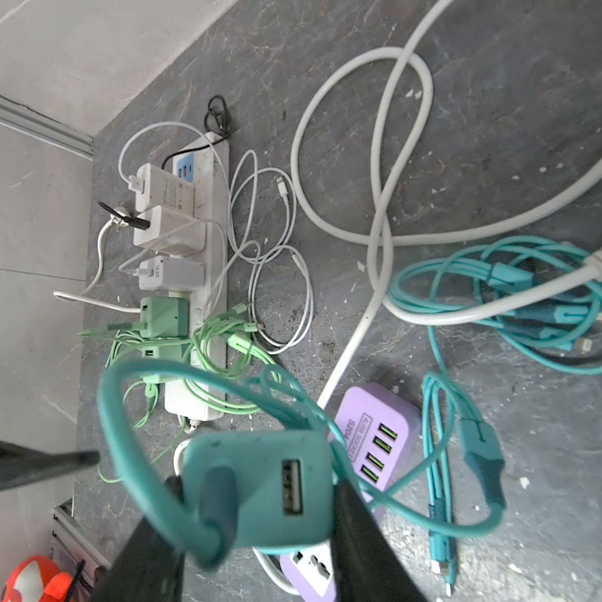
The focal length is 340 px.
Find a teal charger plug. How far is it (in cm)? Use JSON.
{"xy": [280, 462], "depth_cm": 8.9}
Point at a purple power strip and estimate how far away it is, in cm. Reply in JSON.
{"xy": [377, 419], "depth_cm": 23.0}
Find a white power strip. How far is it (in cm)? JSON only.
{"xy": [196, 166], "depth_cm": 39.6}
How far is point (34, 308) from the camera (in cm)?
68.1
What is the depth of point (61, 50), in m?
0.530
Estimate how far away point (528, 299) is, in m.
0.182
